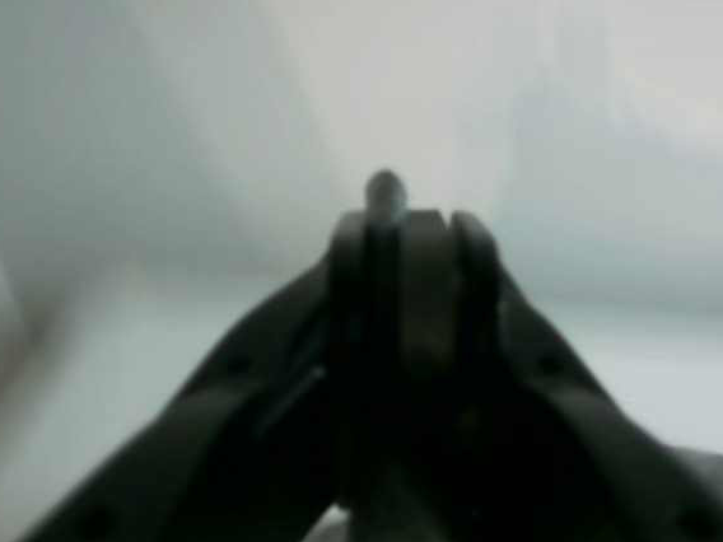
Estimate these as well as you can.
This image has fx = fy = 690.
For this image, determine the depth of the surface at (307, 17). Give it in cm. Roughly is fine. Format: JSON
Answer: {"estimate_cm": 58}
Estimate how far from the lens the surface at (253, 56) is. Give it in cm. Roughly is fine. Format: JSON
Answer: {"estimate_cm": 61}
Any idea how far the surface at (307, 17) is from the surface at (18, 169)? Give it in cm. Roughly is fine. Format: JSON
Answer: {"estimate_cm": 37}
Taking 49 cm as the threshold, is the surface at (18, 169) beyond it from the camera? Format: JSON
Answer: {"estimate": true}
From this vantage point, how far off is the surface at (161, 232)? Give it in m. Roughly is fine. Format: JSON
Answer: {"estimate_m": 0.76}
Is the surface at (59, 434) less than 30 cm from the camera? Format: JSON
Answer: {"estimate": false}
